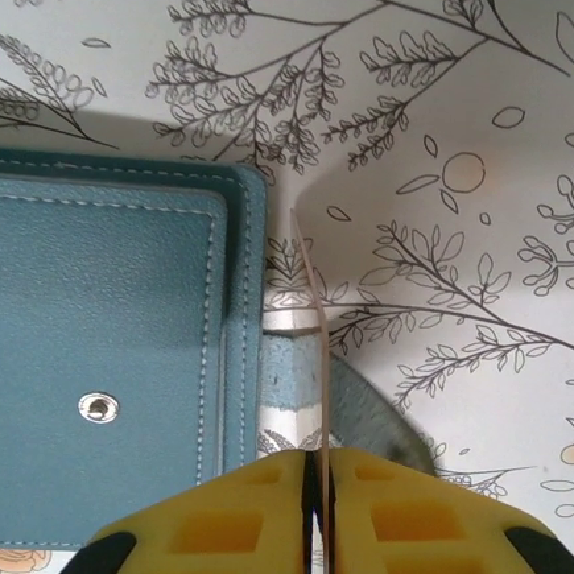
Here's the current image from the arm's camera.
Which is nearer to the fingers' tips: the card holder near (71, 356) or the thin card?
Between the card holder and the thin card, my fingertips are closest to the thin card.
